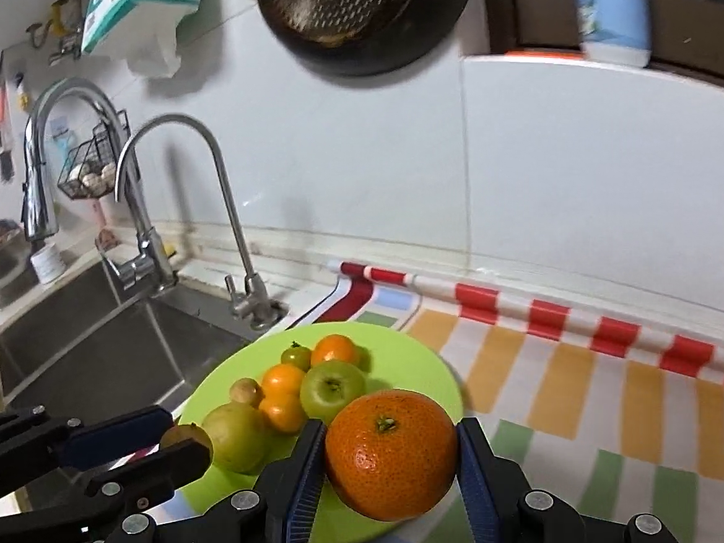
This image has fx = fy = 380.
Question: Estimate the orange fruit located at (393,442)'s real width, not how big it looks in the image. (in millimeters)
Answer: about 38mm

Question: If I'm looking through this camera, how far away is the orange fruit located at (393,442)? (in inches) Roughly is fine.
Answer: about 4in

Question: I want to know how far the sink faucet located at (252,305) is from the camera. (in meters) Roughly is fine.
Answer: about 0.42m

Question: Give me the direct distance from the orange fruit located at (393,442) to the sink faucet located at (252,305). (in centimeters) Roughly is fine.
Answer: about 36cm

